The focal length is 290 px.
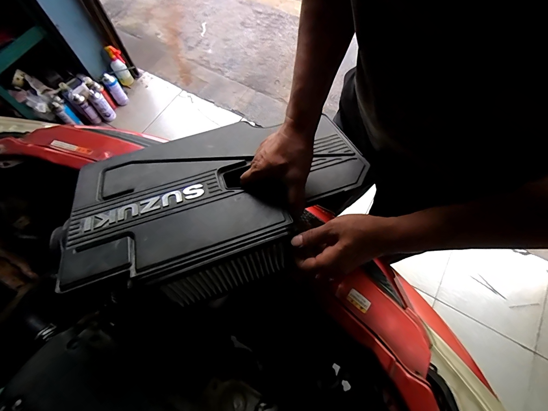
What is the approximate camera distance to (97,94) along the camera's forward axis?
145.1 cm

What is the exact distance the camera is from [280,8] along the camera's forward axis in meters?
2.017

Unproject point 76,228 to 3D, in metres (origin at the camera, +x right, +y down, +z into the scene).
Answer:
(-0.297, 0.035, 0.438)

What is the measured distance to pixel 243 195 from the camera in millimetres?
448

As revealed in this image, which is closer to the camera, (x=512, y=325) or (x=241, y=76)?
(x=512, y=325)

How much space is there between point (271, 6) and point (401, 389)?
230.3cm

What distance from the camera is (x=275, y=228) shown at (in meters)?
0.411

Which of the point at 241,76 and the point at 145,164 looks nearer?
the point at 145,164

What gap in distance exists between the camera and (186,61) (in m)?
1.781

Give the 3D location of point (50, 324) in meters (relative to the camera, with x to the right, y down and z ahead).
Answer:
(-0.452, 0.242, 0.592)

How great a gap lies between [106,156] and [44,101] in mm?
1162

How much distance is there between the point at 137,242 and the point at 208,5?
2150 mm

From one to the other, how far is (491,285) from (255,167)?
1.319 m

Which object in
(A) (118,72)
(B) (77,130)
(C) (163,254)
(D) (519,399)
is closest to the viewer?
(C) (163,254)

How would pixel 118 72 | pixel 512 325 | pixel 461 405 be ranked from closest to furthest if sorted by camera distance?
pixel 461 405, pixel 512 325, pixel 118 72

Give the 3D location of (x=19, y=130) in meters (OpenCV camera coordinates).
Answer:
(-0.571, -0.168, 0.655)

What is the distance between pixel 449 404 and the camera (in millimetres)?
451

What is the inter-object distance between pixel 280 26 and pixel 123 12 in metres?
1.107

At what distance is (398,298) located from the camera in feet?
1.809

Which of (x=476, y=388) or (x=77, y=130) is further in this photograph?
(x=77, y=130)

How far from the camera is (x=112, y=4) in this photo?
2.071m

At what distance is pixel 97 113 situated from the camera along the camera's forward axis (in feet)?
4.903

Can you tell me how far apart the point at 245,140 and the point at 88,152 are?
1.174 feet
